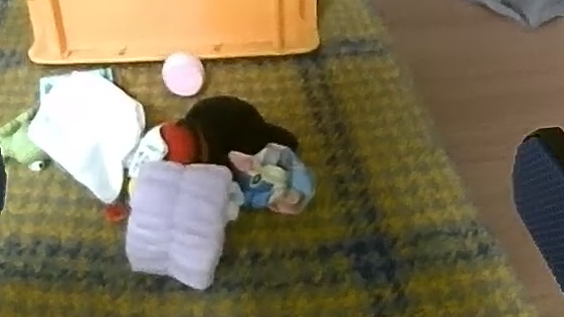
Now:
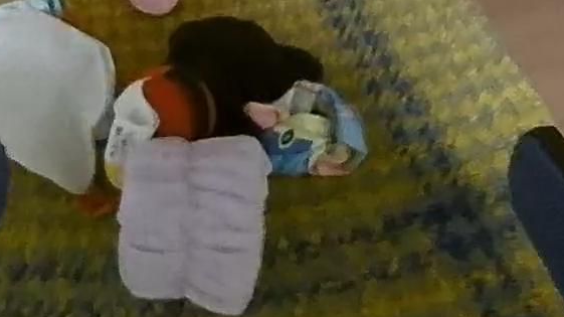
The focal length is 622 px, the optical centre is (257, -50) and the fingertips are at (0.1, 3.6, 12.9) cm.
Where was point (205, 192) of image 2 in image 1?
[186, 194]
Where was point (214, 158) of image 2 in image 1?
[196, 174]
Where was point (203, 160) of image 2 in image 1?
[189, 174]
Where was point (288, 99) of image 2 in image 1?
[261, 154]
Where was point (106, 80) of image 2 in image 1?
[137, 128]
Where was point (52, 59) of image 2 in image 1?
[100, 110]
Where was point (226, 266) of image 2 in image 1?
[194, 247]
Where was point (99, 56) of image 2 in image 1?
[134, 112]
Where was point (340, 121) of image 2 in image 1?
[294, 172]
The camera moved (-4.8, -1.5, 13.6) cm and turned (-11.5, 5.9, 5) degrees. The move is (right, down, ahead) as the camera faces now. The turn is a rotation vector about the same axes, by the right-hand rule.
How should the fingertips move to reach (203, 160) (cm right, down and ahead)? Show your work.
Same point in image 1: (189, 174)
Lens distortion: too large to triangulate
Depth ~ 23.1 cm
Right of the camera ~ -2.1 cm
Down from the camera ~ 8.2 cm
Offset = (right, down, depth) - fingertips = (-2.1, 8.2, 23.1) - (0.1, 3.6, 12.9) = (-2.2, 4.6, 10.2) cm
Between the fingers? no
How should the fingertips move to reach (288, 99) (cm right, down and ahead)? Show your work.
Same point in image 1: (261, 154)
Lens distortion: small
With the camera's turn undone = (261, 154) rotated by (11.5, -5.9, -5) degrees = (210, 25)
Shift in x = 210 - 288 = -78 px
Pixels from centre = 210 - 257 = -47 px
Depth = (focal length * move right - pixels from centre * move ahead) / shift = (622 * (-4.8) - (-47) * 13.6) / (-78) = (-2985.6 - (-639.2)) / (-78) = -2346.4 / (-78) = 30.1 cm
Right of the camera ~ 1.5 cm
Down from the camera ~ 7.4 cm
Offset = (right, down, depth) - fingertips = (1.5, 7.4, 30.1) - (0.1, 3.6, 12.9) = (1.4, 3.8, 17.2) cm
Between the fingers? no
